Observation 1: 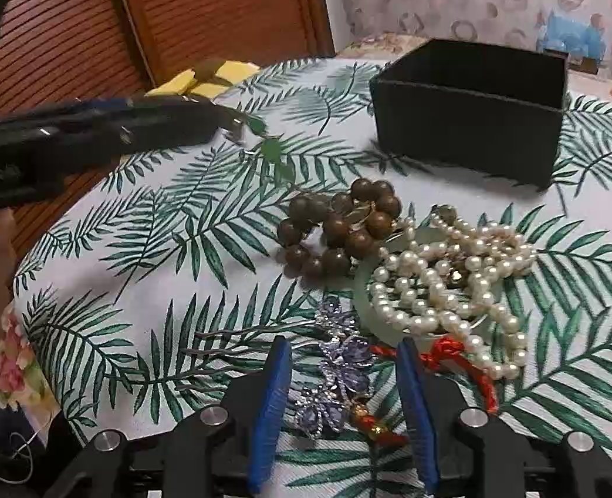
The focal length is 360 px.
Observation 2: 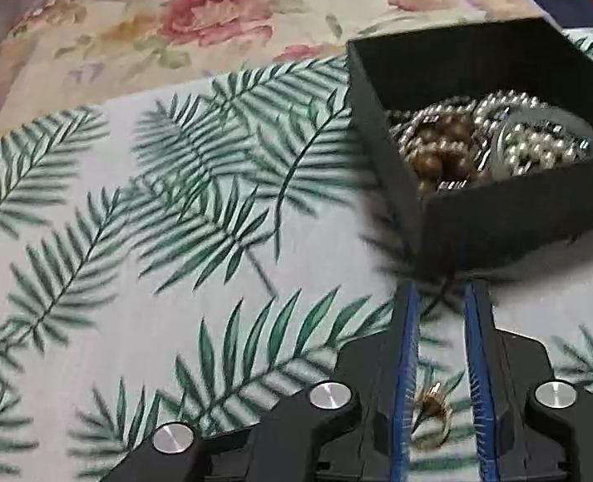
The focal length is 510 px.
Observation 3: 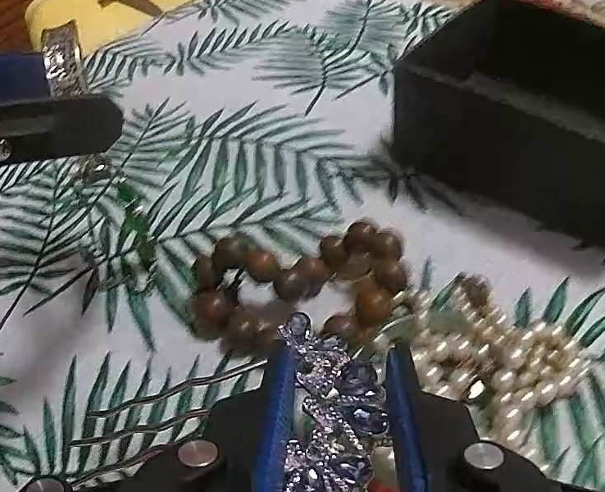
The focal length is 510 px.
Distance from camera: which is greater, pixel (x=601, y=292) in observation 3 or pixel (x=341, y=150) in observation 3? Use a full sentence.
As for pixel (x=601, y=292) in observation 3 and pixel (x=341, y=150) in observation 3, the farther away is pixel (x=341, y=150) in observation 3.
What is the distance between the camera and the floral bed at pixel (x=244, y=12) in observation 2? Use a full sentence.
The floral bed at pixel (x=244, y=12) in observation 2 sits 1.063 metres from the camera.
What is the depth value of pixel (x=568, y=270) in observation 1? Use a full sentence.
In camera coordinates, pixel (x=568, y=270) in observation 1 has a depth of 0.150 metres.
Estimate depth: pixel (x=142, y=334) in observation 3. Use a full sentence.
The distance from the camera to pixel (x=142, y=334) in observation 3 is 0.199 metres.
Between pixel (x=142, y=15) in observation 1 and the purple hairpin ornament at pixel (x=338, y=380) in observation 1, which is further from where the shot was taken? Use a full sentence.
As for the purple hairpin ornament at pixel (x=338, y=380) in observation 1 and pixel (x=142, y=15) in observation 1, the farther away is pixel (x=142, y=15) in observation 1.
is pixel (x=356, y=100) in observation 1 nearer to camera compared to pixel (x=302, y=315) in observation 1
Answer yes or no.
No.
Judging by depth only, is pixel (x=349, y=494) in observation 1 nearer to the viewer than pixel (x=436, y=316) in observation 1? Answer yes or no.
Yes.
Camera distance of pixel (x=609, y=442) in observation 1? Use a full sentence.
The distance from the camera to pixel (x=609, y=442) in observation 1 comes out to 0.089 metres.
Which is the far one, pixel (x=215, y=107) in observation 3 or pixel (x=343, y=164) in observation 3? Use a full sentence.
Of pixel (x=215, y=107) in observation 3 and pixel (x=343, y=164) in observation 3, the one sitting further away is pixel (x=215, y=107) in observation 3.
